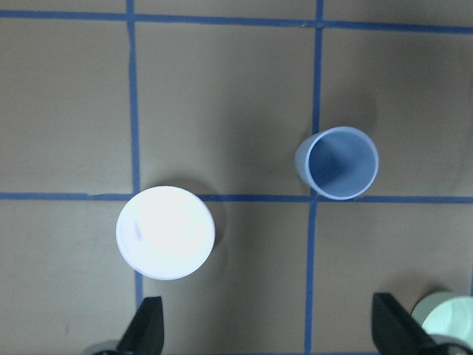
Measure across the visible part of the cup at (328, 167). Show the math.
Real size ≈ 8.8 cm
Edges: (302, 178), (376, 149)
Apparent size = sqrt((376 - 302)^2 + (178 - 149)^2) = 79 px
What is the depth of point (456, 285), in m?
0.491
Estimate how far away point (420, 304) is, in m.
0.484
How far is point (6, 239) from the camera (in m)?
0.443
